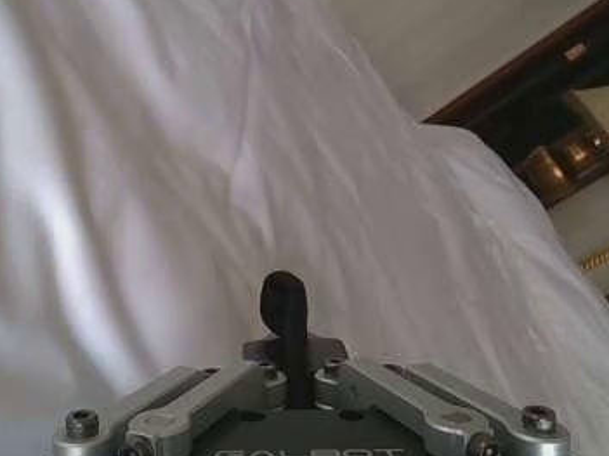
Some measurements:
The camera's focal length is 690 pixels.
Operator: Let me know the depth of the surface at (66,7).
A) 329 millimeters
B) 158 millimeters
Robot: A
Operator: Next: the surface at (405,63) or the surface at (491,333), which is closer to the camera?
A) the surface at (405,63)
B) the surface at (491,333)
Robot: B
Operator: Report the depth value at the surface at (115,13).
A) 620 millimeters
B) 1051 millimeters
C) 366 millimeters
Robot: C
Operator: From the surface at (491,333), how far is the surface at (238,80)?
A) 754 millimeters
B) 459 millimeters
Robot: B
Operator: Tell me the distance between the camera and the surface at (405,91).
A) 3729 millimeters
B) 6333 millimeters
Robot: A
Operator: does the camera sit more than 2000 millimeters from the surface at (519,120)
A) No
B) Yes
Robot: B
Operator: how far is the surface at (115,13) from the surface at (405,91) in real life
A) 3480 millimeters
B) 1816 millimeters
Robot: A
